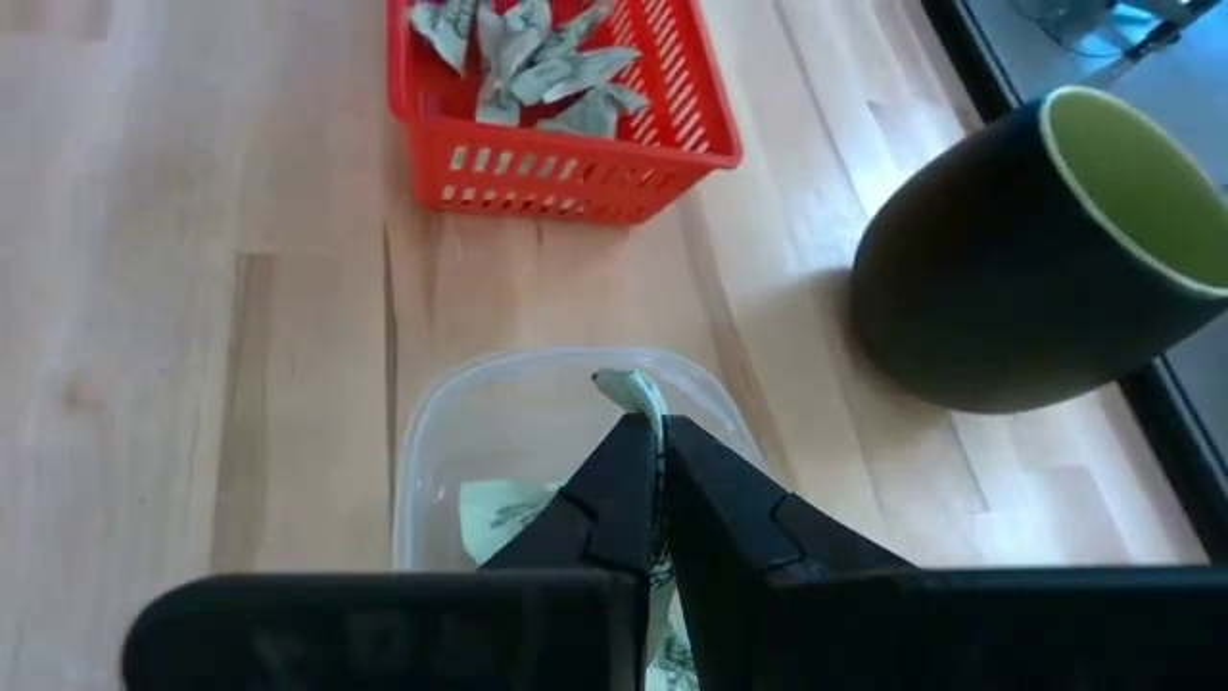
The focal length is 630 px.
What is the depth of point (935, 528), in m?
0.24
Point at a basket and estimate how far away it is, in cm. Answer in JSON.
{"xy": [509, 171], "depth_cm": 20.2}
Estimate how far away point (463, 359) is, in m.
0.20
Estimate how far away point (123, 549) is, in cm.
15.2
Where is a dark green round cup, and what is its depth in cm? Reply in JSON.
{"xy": [1042, 262], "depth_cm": 18.9}
